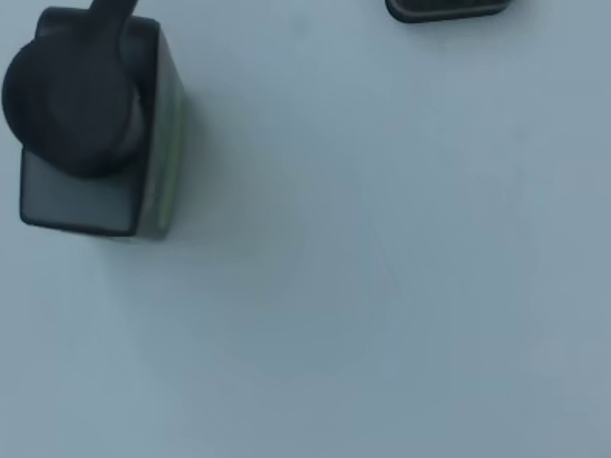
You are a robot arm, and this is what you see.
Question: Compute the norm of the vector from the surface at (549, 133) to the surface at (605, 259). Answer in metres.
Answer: around 0.053 metres

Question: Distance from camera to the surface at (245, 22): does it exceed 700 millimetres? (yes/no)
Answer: no

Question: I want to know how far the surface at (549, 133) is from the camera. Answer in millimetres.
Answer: around 371 millimetres

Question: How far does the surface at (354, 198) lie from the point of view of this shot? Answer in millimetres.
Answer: around 363 millimetres

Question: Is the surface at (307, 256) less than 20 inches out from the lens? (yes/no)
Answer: yes

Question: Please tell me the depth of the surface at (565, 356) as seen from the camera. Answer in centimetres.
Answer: around 36.9 centimetres

